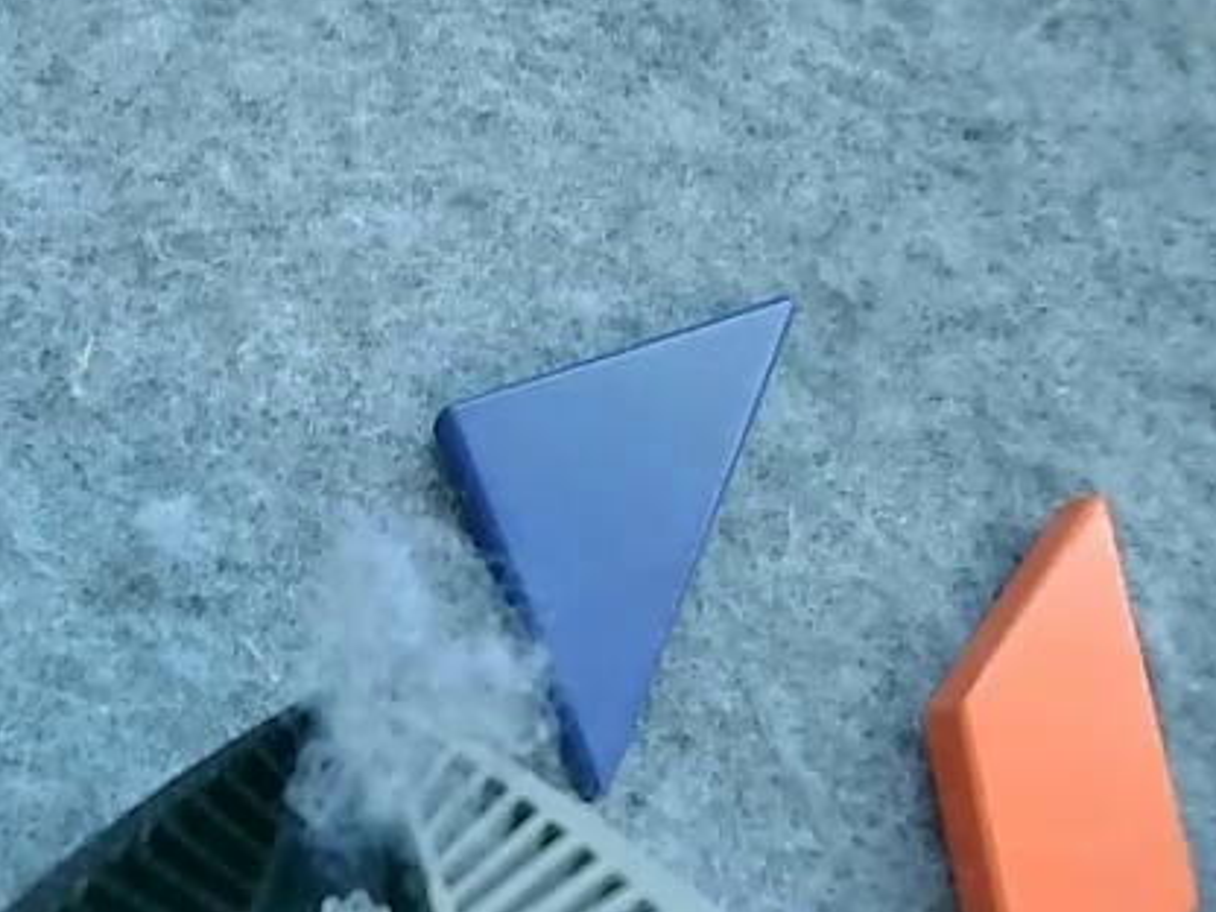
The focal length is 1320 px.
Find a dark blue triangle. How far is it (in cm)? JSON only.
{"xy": [624, 489], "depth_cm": 14.6}
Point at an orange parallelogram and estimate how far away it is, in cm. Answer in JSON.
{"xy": [1065, 817], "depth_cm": 14.4}
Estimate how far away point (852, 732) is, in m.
0.152
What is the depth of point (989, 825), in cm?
14.3
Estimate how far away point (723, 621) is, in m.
0.153
